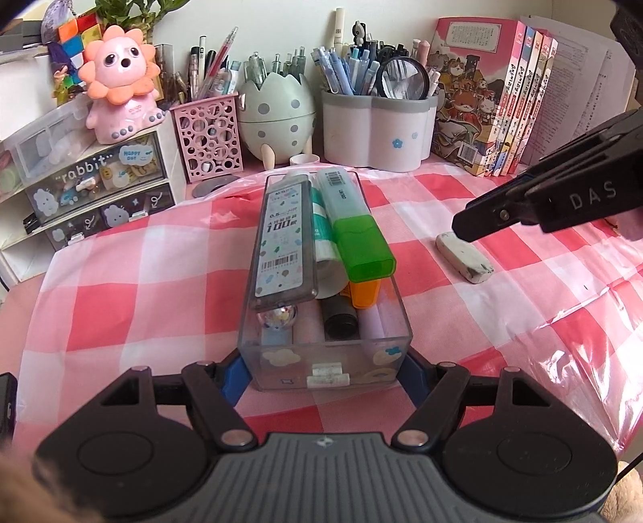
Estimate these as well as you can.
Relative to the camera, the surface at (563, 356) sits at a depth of 0.15m.
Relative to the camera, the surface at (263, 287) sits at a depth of 0.14m.
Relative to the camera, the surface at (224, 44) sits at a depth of 0.24m.
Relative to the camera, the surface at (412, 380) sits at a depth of 0.12m.
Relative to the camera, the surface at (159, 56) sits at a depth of 0.21m.
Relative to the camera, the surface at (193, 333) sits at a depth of 0.17m.
